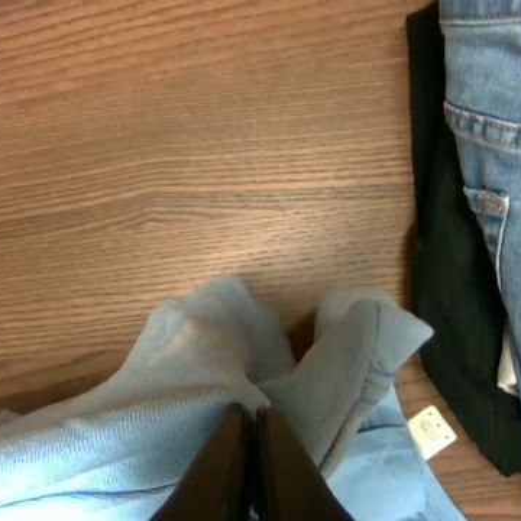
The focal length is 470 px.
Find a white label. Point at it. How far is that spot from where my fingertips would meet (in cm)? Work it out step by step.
Where the fingertips would meet: at (251, 430), depth ≈ 9.5 cm
White label: at (431, 431), depth ≈ 29.4 cm
Ahead = object depth - fingertip depth = 29.4 - 9.5 = 19.9 cm
Right of the fingertips ≈ 11.3 cm
Down from the fingertips ≈ 7.4 cm
Straight-line distance = sqrt(ahead^2 + right^2 + down^2) = sqrt(19.9^2 + 11.3^2 + 7.4^2) = 24.1 cm
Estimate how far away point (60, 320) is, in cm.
31.5
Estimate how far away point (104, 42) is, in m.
0.325
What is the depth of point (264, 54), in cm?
31.6
